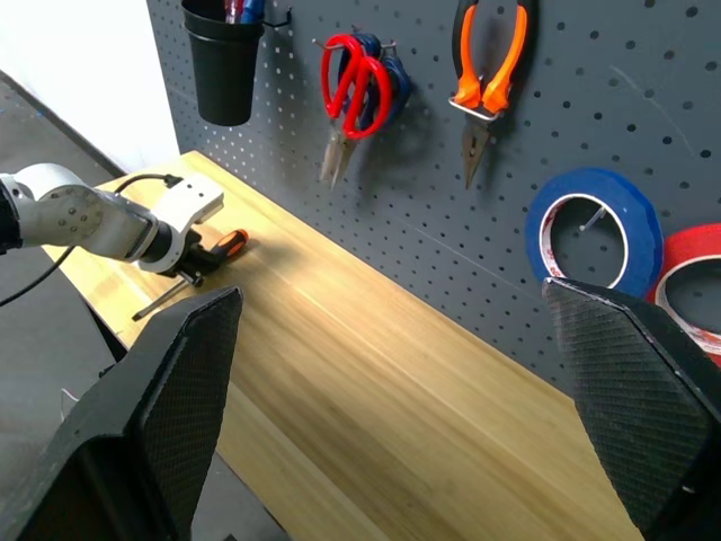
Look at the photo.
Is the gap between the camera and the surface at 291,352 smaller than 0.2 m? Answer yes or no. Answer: No
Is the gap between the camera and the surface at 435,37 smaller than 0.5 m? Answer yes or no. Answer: Yes
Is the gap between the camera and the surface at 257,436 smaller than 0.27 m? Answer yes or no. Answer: No
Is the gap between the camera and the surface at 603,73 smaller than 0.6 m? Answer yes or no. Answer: Yes
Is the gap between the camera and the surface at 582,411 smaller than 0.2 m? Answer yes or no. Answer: Yes
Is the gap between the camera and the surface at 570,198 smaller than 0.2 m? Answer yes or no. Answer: No
